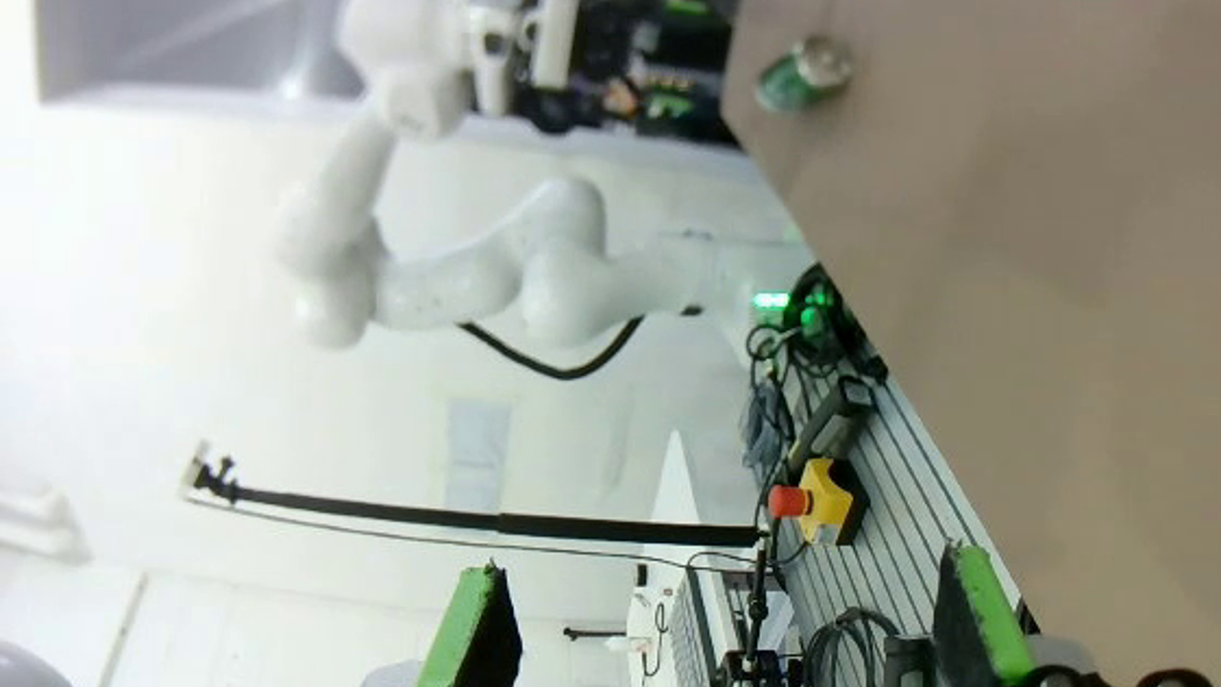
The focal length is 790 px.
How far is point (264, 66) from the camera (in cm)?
189.9
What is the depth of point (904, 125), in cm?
56.9
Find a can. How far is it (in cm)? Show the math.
Pixel: (799, 75)
Edges: (788, 53), (818, 101)
Size in pixels = sqrt((818 - 788)^2 + (101 - 53)^2) = 57 px
Real size ≈ 5.4 cm
Depth = focal length * real size / size in pixels = 790 * 5.4 / 57 = 74.8 cm
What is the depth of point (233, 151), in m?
1.642
